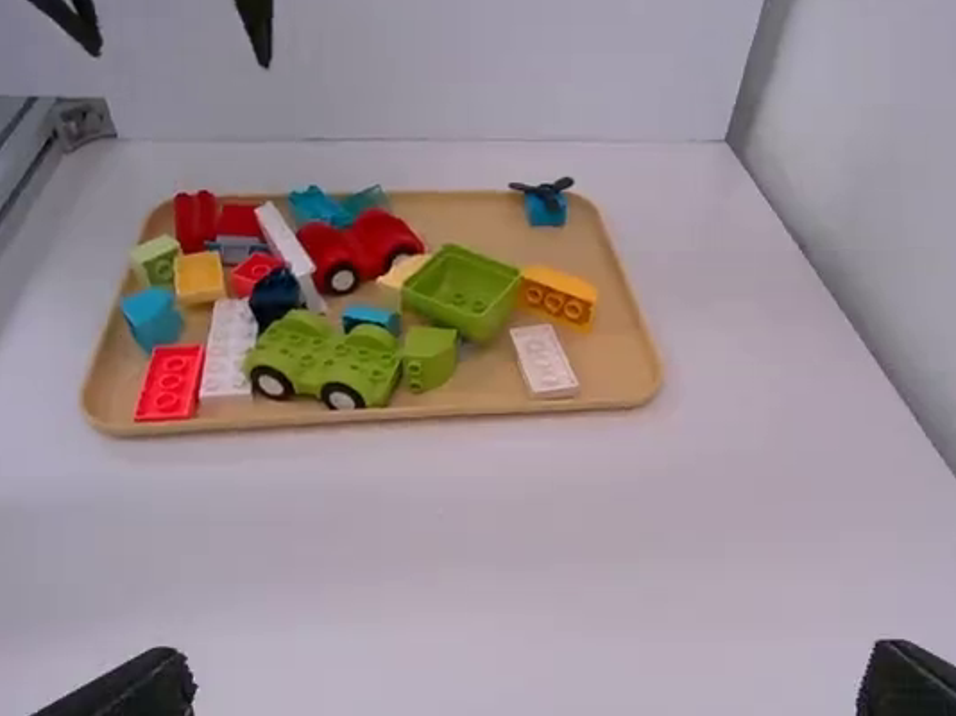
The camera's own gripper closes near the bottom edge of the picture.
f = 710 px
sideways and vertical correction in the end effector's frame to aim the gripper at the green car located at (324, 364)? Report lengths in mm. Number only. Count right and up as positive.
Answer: [-132, -88]
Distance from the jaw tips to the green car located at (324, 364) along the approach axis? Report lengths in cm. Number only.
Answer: 35.2
